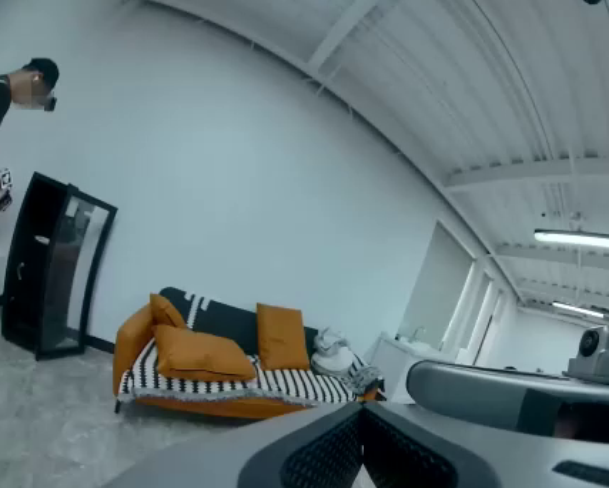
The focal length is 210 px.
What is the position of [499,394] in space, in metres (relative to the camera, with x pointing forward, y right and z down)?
(0.052, 0.080, 0.062)

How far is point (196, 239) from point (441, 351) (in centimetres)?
362.8

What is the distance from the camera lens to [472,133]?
1.662m

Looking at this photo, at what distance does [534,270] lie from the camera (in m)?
2.760

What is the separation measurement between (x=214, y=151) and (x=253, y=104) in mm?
537

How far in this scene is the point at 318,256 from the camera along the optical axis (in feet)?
6.491

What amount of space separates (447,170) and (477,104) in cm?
103.2

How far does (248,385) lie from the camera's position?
1.092m

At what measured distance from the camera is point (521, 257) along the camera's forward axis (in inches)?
97.99

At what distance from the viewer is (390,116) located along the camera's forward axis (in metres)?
2.073

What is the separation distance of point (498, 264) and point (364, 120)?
11.707ft

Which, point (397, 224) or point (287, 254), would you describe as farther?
point (397, 224)

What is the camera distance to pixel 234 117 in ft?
5.847

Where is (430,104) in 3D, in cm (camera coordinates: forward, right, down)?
(170.8, 106.5, -137.8)

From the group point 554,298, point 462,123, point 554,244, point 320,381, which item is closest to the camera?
point 320,381

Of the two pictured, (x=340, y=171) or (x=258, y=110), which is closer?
(x=258, y=110)

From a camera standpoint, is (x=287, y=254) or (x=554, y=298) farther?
(x=554, y=298)

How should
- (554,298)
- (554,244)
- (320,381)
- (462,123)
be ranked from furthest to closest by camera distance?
(554,298), (554,244), (462,123), (320,381)

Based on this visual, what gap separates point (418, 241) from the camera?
242.7 cm

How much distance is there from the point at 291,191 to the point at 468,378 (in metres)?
1.936

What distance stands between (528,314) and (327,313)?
600.7 centimetres

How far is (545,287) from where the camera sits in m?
2.799

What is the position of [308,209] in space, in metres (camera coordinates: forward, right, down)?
(1.970, 0.033, -0.310)
